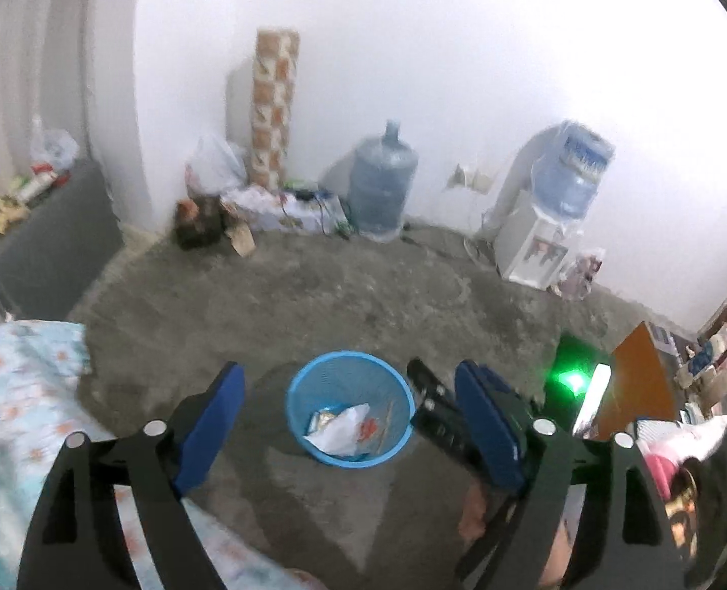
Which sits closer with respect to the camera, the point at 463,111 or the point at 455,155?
the point at 463,111

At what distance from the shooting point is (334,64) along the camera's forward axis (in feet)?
3.249

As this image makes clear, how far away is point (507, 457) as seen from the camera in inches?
2.72

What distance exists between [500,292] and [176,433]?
132.0 cm

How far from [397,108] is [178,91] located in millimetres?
888

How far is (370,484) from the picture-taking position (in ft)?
2.148

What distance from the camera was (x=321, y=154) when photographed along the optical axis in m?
1.295

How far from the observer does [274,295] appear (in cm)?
99.5

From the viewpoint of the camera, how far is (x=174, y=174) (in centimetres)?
103.5

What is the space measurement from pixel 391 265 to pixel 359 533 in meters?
0.933

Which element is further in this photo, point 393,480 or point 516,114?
point 516,114

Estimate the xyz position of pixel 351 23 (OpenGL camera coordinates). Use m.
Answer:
(-0.035, 1.050, -0.856)

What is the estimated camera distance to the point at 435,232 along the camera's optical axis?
4.690ft

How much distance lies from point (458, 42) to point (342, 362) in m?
1.201

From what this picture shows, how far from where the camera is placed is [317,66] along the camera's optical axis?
1001 mm

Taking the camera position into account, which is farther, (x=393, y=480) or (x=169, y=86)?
(x=169, y=86)

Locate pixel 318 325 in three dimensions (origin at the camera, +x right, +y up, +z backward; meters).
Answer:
(-0.137, -0.095, -0.948)

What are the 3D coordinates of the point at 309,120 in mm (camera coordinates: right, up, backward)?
(-227, 757, -1176)

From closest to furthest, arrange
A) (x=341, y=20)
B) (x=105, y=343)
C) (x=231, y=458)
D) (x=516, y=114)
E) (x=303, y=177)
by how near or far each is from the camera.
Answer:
(x=231, y=458) < (x=105, y=343) < (x=341, y=20) < (x=516, y=114) < (x=303, y=177)

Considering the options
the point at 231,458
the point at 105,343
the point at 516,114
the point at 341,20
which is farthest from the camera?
the point at 516,114

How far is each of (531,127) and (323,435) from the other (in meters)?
1.367

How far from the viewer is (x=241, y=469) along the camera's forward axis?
61.4 cm

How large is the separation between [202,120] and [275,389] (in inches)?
45.25
